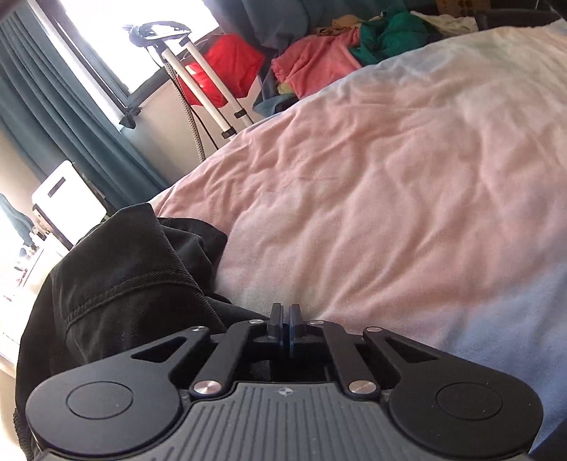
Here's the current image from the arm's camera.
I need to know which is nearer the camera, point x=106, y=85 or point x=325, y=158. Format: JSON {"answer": "point x=325, y=158"}
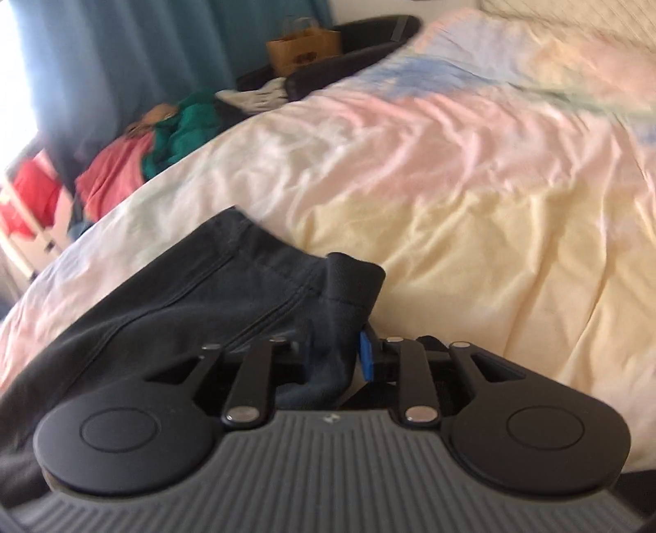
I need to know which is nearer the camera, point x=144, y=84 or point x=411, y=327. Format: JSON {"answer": "point x=411, y=327"}
